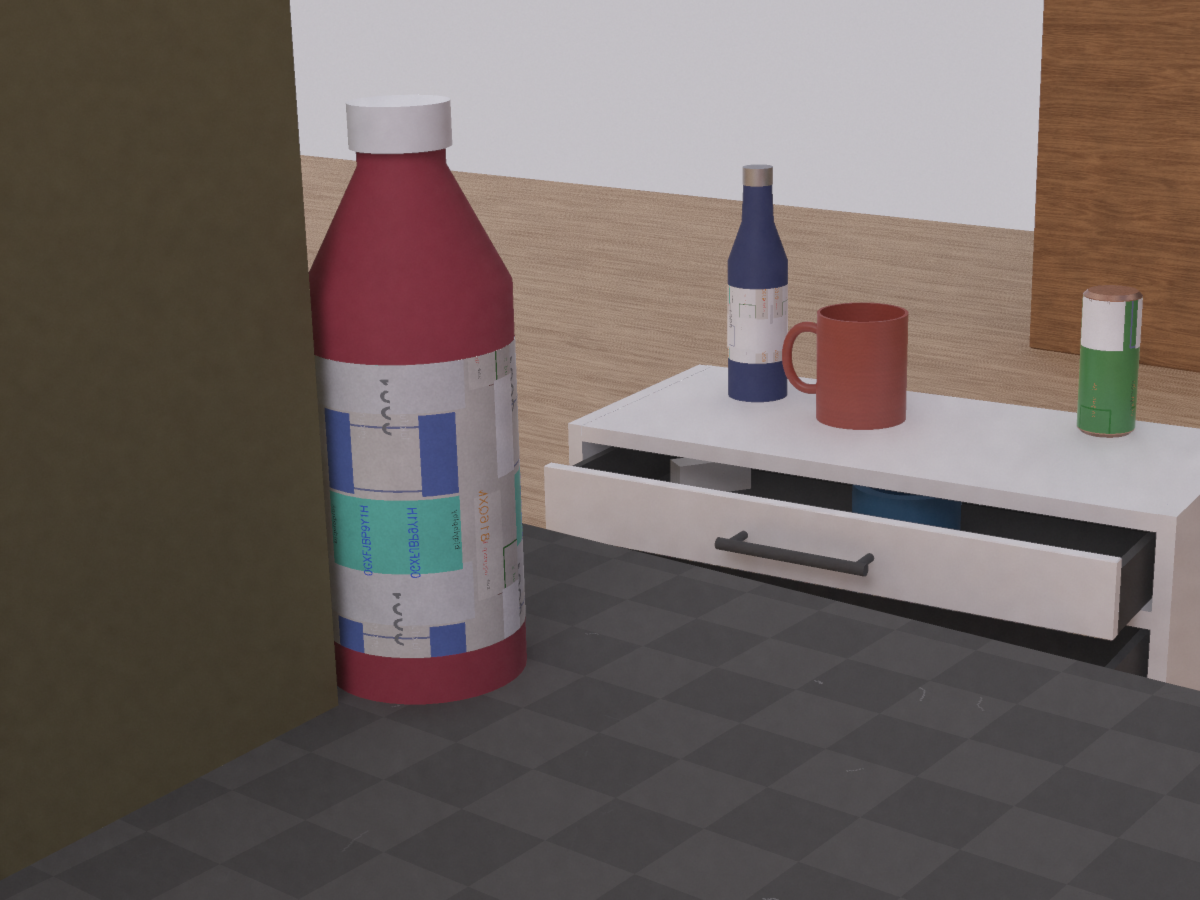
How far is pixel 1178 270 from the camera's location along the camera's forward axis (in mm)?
3685

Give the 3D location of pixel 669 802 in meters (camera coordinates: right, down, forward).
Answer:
(0.018, 0.093, 0.512)

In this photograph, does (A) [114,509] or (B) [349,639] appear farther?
(B) [349,639]

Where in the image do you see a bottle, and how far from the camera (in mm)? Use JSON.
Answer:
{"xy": [417, 421], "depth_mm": 551}

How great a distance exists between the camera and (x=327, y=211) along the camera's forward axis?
5715 mm

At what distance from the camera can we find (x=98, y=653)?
0.496 m

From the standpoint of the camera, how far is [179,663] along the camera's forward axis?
0.520m

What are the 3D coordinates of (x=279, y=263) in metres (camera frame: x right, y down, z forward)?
(-0.088, -0.051, 0.529)

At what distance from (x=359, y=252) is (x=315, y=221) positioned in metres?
5.101

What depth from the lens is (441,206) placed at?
1.805 feet

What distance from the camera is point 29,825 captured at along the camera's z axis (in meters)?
0.486

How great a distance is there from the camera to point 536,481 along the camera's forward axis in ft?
10.354

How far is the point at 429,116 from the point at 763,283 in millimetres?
1367

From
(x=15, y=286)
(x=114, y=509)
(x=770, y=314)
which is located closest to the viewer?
(x=15, y=286)

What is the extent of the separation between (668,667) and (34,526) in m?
0.209

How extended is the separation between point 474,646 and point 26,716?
14.2 cm

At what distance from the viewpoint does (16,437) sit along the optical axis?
1.524 ft

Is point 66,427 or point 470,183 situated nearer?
point 66,427
